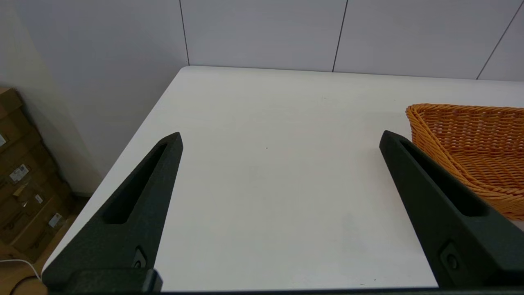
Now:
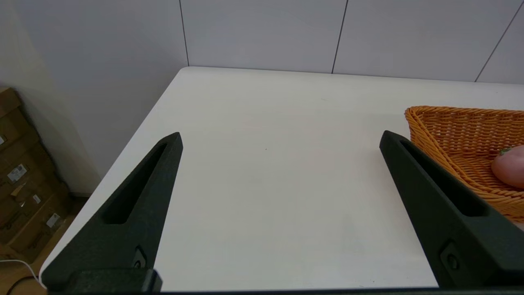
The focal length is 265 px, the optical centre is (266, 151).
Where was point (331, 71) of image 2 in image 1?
[332, 70]
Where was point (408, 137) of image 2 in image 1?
[409, 136]
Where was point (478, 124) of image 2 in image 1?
[480, 122]
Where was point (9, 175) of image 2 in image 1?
[11, 175]
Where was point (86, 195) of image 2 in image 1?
[87, 195]
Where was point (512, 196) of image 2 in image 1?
[514, 193]
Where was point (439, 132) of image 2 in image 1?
[440, 130]
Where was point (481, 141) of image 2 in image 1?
[482, 139]
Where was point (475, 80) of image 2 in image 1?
[477, 78]
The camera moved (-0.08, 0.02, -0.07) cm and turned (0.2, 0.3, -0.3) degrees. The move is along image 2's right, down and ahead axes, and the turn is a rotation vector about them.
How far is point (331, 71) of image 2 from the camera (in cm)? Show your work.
Match in image 1: (332, 70)
Lens distortion: small
Without the rotation = (332, 70) rotated by (-0.2, -0.3, 0.3) degrees = (331, 71)
Parallax in x = 331 − 331 = 0 px, too small to triangulate
Depth by eye ≈ 72.5 cm
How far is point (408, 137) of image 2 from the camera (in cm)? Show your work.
Match in image 1: (409, 136)
Lens distortion: small
Without the rotation = (409, 136) rotated by (-0.2, -0.3, 0.3) degrees = (407, 138)
Parallax in x = 407 − 408 = -1 px, too small to triangulate
Depth by eye ≈ 51.6 cm
